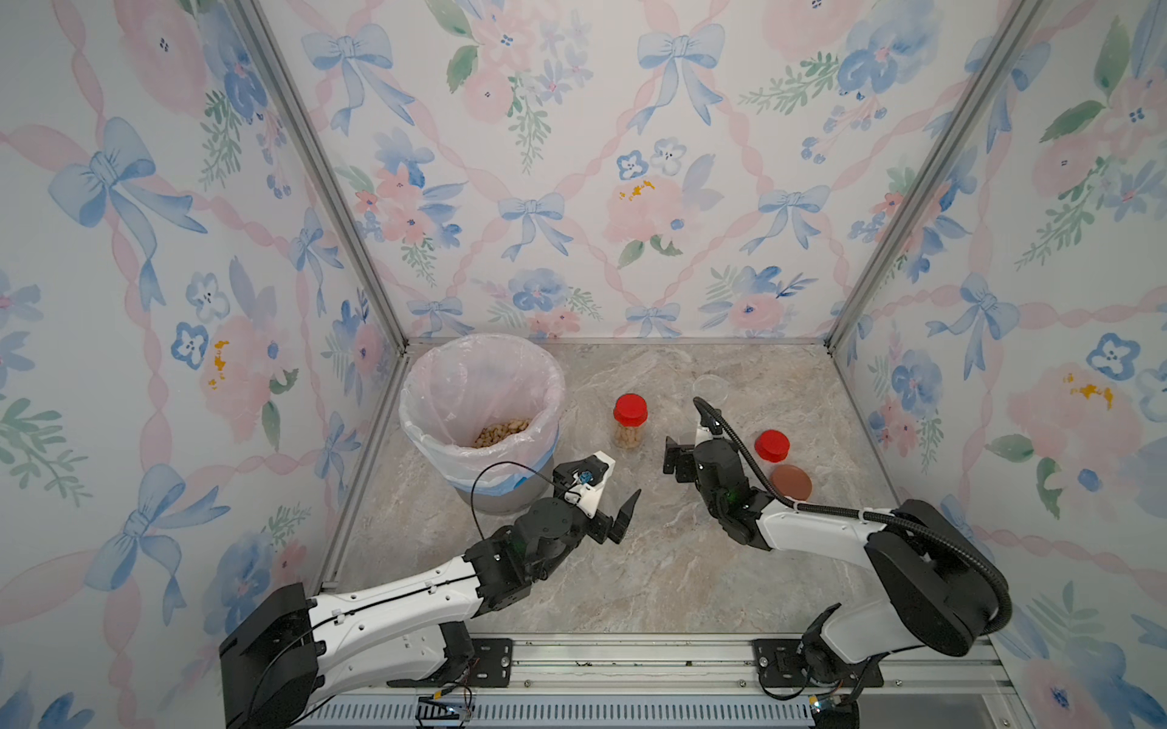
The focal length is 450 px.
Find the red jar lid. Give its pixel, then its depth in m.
(772, 445), 1.013 m
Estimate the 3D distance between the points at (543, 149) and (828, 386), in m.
0.867
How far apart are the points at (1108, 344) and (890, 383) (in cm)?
45.1
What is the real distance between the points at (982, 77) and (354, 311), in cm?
129.3
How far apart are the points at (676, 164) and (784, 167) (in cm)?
22.1
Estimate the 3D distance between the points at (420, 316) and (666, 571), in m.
0.874
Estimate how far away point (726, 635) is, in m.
0.796
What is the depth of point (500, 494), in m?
0.756
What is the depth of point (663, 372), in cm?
117.1
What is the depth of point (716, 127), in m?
0.857
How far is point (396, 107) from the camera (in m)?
0.824
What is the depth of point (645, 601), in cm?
82.4
